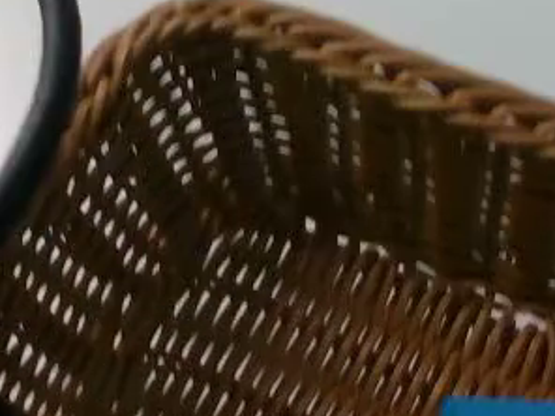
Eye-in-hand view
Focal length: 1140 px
What depth would a depth sensor at the camera report for the basket at pixel [276, 373]? Roughly is fine. Say it as you would aloud. -> fifteen inches
Does the gap between the lens and the surface at [173, 280] exceed 24 inches? (yes/no) -> no
Compute the depth of the surface at [220, 128] in camera coordinates. Roughly is fine. Say it as you would aloud. -> fifteen inches
